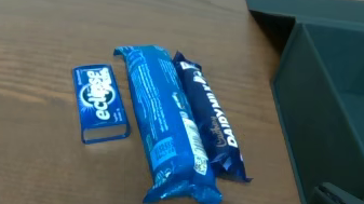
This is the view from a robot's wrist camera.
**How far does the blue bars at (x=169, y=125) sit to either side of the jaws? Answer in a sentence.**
Relative to the jaws, the side-to-side position of the blue bars at (x=169, y=125) is 19 mm to the right.

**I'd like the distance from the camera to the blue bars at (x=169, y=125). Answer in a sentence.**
The depth of the blue bars at (x=169, y=125) is 264 mm.

